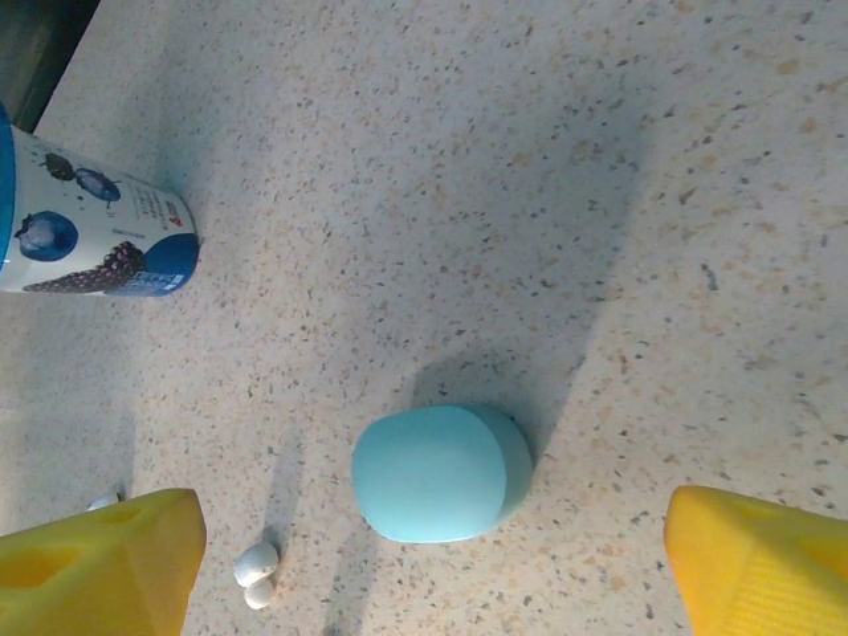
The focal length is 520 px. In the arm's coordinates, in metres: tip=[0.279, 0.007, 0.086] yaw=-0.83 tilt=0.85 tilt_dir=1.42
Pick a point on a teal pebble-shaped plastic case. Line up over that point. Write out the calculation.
Teal pebble-shaped plastic case: at (441, 473)
Going straight down, the gripper lands at: (582, 472)
Offset right in the image ≈ -0.033 m
Offset up in the image ≈ 0.001 m
Image right, in the arm's axes = (cos(yaw), sin(yaw)) = (cos(-0.83), sin(-0.83)) = (0.675, -0.738)
Image up, in the arm's axes = (-sin(yaw), cos(yaw)) = (0.738, 0.675)
Move = offset right × image right + offset up × image up = -0.033 × (0.675, -0.738) + 0.001 × (0.738, 0.675) = (-0.022, 0.025) m
Goal = tip + move = (0.279, 0.007) + (-0.022, 0.025) = (0.257, 0.032) m
Length of the move = √((-0.022)² + 0.025²) = 0.033 m
Lined up already (within 0.02 m)? 0.033 ≥ 0.02, so no
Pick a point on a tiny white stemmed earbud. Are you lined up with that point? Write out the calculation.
Tiny white stemmed earbud: at (256, 567)
Going straight down, the gripper lands at: (582, 472)
Offset right in the image ≈ -0.140 m
Offset up in the image ≈ -0.046 m
Image right, in the arm's axes = (cos(yaw), sin(yaw)) = (cos(-0.83), sin(-0.83)) = (0.675, -0.738)
Image up, in the arm's axes = (-sin(yaw), cos(yaw)) = (0.738, 0.675)
Move = offset right × image right + offset up × image up = -0.140 × (0.675, -0.738) + (-0.046) × (0.738, 0.675) = (-0.128, 0.072) m
Goal = tip + move = (0.279, 0.007) + (-0.128, 0.072) = (0.151, 0.079) m
Length of the move = √((-0.128)² + 0.072²) = 0.147 m
Lined up (within 0.02 m)? 0.147 ≥ 0.02, so no
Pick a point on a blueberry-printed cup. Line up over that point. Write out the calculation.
Blueberry-printed cup: at (86, 225)
Going straight down, the gripper lands at: (582, 472)
Offset right in the image ≈ -0.204 m
Offset up in the image ≈ 0.105 m
Image right, in the arm's axes = (cos(yaw), sin(yaw)) = (cos(-0.83), sin(-0.83)) = (0.675, -0.738)
Image up, in the arm's axes = (-sin(yaw), cos(yaw)) = (0.738, 0.675)
Move = offset right × image right + offset up × image up = -0.204 × (0.675, -0.738) + 0.105 × (0.738, 0.675) = (-0.060, 0.221) m
Goal = tip + move = (0.279, 0.007) + (-0.060, 0.221) = (0.219, 0.228) m
Length of the move = √((-0.060)² + 0.221²) = 0.229 m
Lined up already (within 0.02 m)? 0.229 ≥ 0.02, so no
